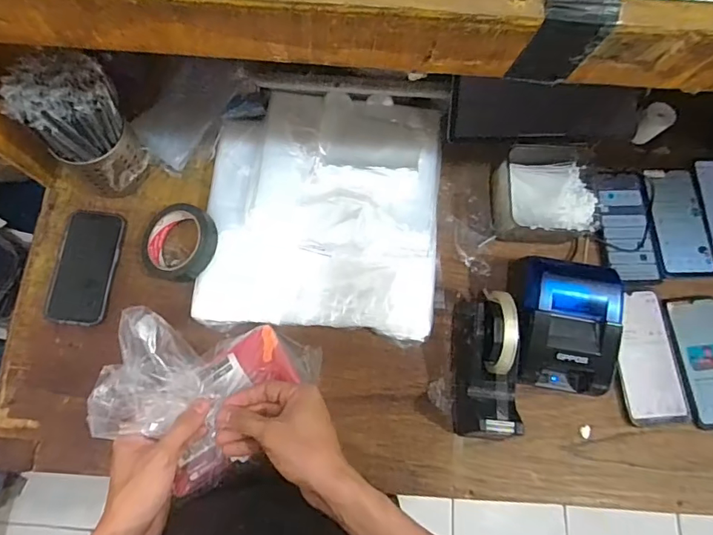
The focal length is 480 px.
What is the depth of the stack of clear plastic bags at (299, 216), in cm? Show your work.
Edges: (329, 93), (329, 328)
Physical size across the line of sight ~ 31.3 cm
Apparent size = 328 - 93 = 235 px
Depth = focal length * physical size / apparent size = 480 * 31.3 / 235 = 63.9 cm
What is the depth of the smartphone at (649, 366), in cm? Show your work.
Edges: (629, 293), (660, 424)
Physical size across the line of sight ~ 17.6 cm
Apparent size = sqrt((660 - 629)**2 + (424 - 293)**2) = 135 px
Depth = focal length * physical size / apparent size = 480 * 17.6 / 135 = 62.6 cm
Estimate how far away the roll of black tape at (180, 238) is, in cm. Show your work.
Edges: (180, 203), (180, 282)
Physical size across the line of sight ~ 10.5 cm
Apparent size = 282 - 203 = 79 px
Depth = focal length * physical size / apparent size = 480 * 10.5 / 79 = 63.8 cm
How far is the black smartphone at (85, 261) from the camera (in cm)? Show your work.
Edges: (99, 211), (72, 324)
Physical size across the line of sight ~ 15.3 cm
Apparent size = sqrt((99 - 72)**2 + (324 - 211)**2) = 116 px
Depth = focal length * physical size / apparent size = 480 * 15.3 / 116 = 63.3 cm
